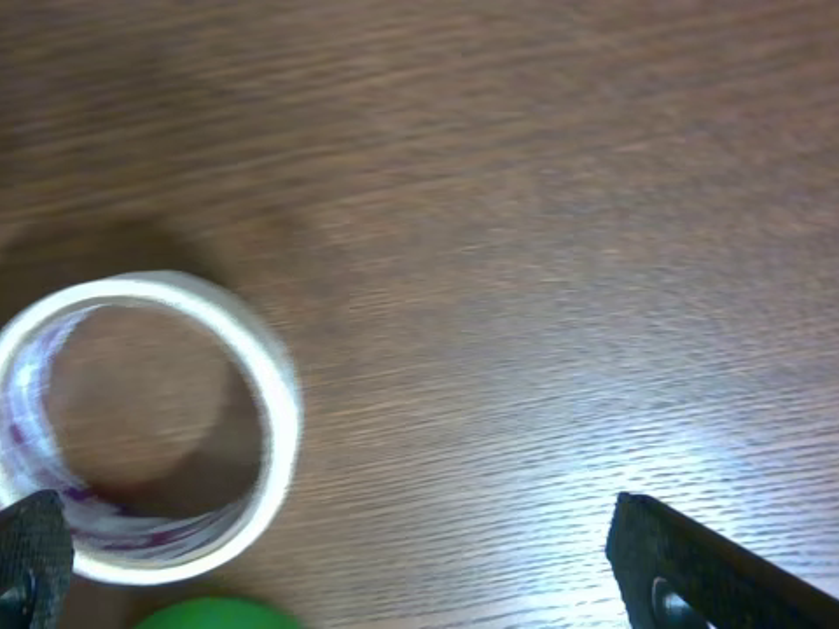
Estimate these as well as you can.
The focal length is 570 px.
### Depth to the pale tape roll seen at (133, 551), please. Use inches. Round it. Answer in JSON.
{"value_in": 7}

### Determine the vertical component, in the gripper camera image, of the pale tape roll's offset from the gripper's pointing line. Use inches. Round it. Answer in JSON. Positive means down.
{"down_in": 3}

### Relative to the TCP, is the pale tape roll off to the right? Answer in JSON.
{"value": false}

